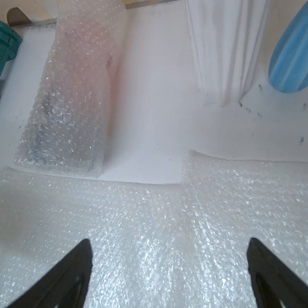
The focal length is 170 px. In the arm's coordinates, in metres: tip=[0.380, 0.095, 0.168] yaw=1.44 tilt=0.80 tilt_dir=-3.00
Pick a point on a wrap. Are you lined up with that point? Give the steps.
Wrap: pixel (74, 107)
Spot straight below the gripper: (195, 225)
Error right in the picture ≈ -0.161 m
Error up in the picture ≈ 0.150 m
Picture right, in the arm's axes = (cos(yaw), sin(yaw)) = (cos(1.44), sin(1.44)) = (0.130, 0.991)
Picture up, in the arm's axes = (-sin(yaw), cos(yaw)) = (-0.991, 0.130)
Move = error right · picture right + error up · picture up = -0.161 · (0.130, 0.991) + 0.150 · (-0.991, 0.130) = (-0.170, -0.140) m
Target = tip + move = (0.380, 0.095) + (-0.170, -0.140) = (0.210, -0.045) m
Distance to move = √((-0.170)² + (-0.140)²) = 0.220 m
Lined up (within 0.02 m)? 0.220 ≥ 0.02, so no
